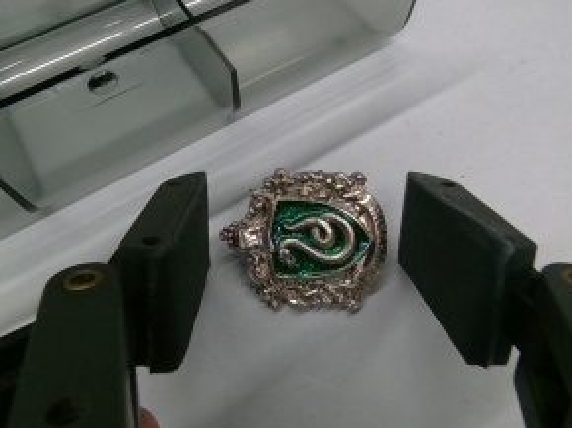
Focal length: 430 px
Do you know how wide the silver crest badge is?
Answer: 4 cm
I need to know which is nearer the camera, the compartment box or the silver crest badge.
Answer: The compartment box
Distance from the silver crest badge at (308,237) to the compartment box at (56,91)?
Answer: 6 cm
